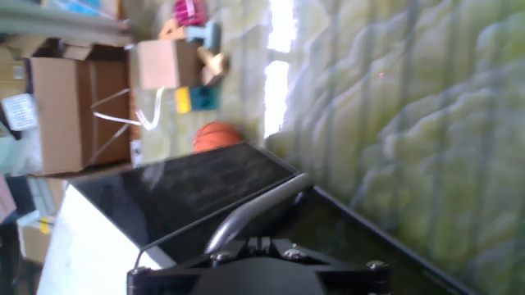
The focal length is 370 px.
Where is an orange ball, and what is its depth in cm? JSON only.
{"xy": [217, 135], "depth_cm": 46.3}
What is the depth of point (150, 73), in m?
0.487
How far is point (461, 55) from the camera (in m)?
0.364
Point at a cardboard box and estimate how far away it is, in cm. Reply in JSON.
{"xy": [79, 143], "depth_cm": 161.6}
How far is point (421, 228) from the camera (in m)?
0.404
